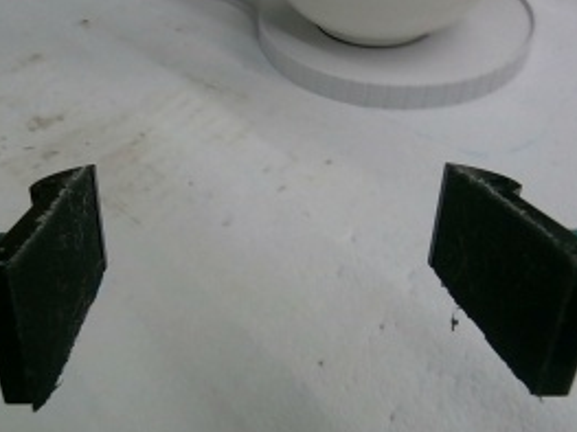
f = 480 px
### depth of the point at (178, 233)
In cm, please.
The camera sees the point at (178, 233) at a depth of 20.9 centimeters.

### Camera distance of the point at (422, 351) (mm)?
The point at (422, 351) is at a depth of 176 millimeters.

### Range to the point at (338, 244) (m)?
Looking through the camera, the point at (338, 244) is about 0.207 meters away.

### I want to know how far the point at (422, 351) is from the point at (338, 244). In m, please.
The distance separating the point at (422, 351) and the point at (338, 244) is roughly 0.054 meters.

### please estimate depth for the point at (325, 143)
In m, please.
From the viewpoint of this photo, the point at (325, 143) is 0.249 meters away.

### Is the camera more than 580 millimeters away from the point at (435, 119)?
nope

